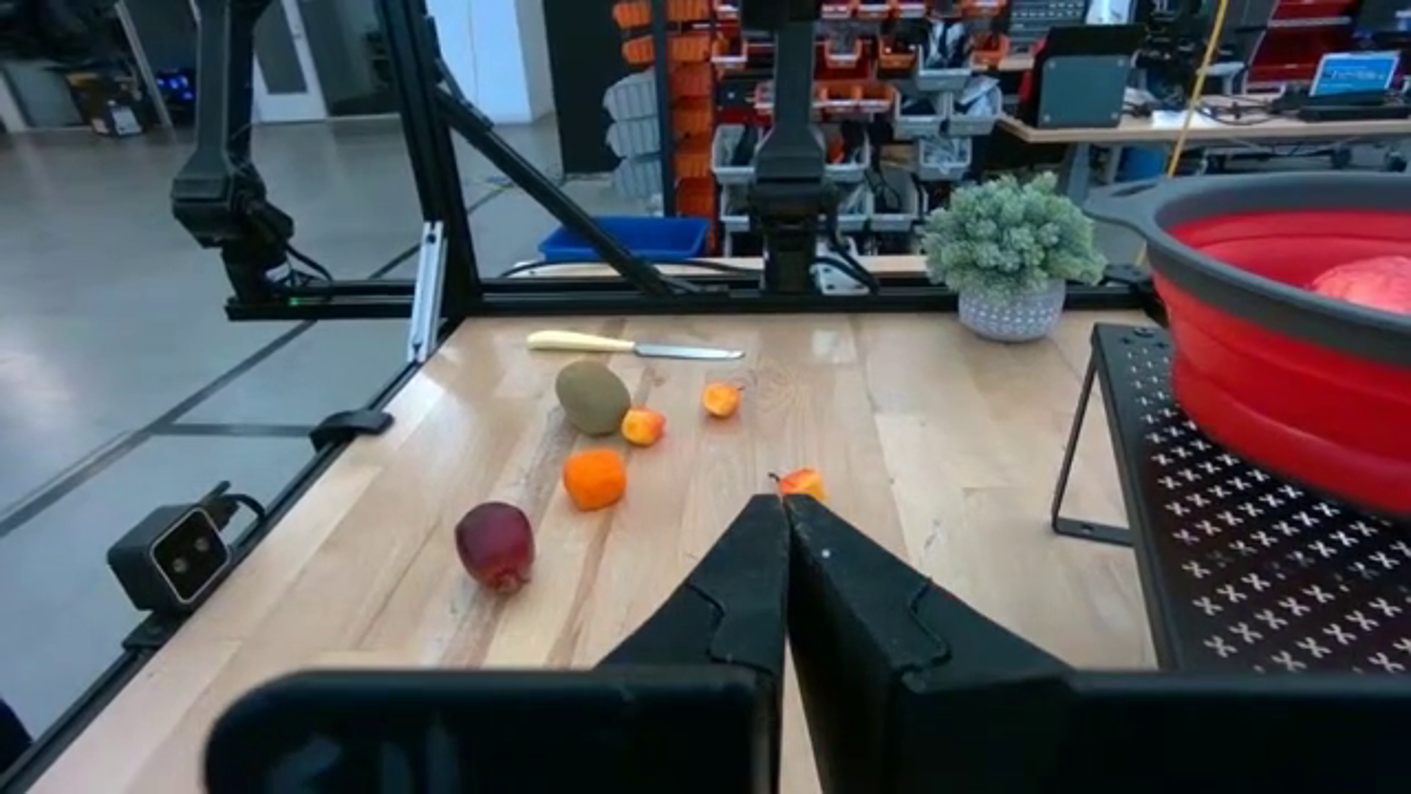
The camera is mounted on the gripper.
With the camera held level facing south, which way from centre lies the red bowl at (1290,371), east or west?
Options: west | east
west
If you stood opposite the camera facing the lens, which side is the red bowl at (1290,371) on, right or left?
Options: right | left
left
